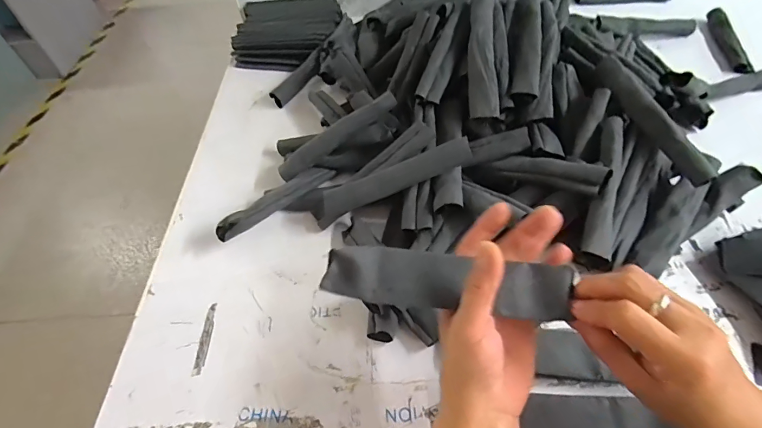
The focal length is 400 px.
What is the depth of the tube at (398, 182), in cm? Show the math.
Opposite edges: (313, 213), (468, 142)
True span ≈ 20.9 cm
Span in the image = √((468 - 313)² + (213 - 142)²) = 170 px
Depth = focal length · true span / span in the image = 400 · 20.9 / 170 = 49.2 cm
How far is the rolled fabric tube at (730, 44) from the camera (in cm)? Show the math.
Opposite edges: (711, 10), (743, 73)
True span ≈ 12.7 cm
Span in the image = √((743 - 711)² + (73 - 10)²) = 71 px
Depth = focal length · true span / span in the image = 400 · 12.7 / 71 = 71.5 cm
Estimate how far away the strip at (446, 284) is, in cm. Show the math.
Opposite edges: (326, 271), (573, 295)
True span ≈ 18.3 cm
Span in the image = √((573 - 326)² + (295 - 271)²) = 248 px
Depth = focal length · true span / span in the image = 400 · 18.3 / 248 = 29.5 cm
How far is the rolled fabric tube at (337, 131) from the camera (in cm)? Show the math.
Opposite edges: (279, 173), (395, 99)
True span ≈ 19.1 cm
Span in the image = √((395 - 279)² + (173 - 99)²) = 138 px
Depth = focal length · true span / span in the image = 400 · 19.1 / 138 = 55.4 cm
